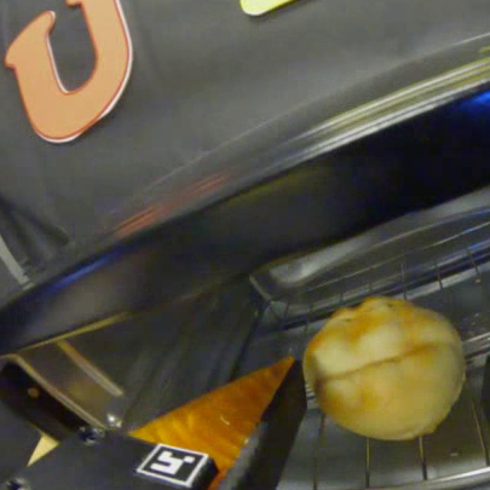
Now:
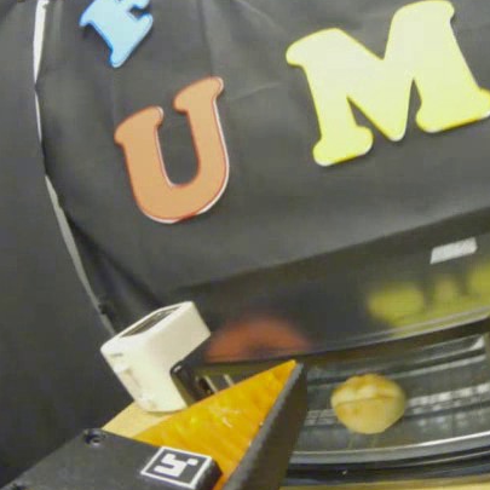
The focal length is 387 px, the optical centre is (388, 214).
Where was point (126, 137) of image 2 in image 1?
[17, 56]
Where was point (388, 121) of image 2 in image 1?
out of view
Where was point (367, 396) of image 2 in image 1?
[380, 355]
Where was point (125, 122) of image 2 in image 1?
[15, 41]
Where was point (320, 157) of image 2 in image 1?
[250, 7]
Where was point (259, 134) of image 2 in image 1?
[168, 2]
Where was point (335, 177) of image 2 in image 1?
[273, 28]
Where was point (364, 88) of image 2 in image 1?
out of view
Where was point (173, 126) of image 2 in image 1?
[66, 25]
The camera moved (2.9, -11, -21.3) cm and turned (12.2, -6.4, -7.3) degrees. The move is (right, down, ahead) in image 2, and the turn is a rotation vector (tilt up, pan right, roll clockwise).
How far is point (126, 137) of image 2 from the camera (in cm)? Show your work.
Match in image 1: (17, 56)
Lens distortion: too large to triangulate
Depth by eye ≈ 74.3 cm
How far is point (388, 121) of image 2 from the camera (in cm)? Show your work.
Match in image 1: out of view, so can't triangulate
Depth by eye ≈ 71.1 cm
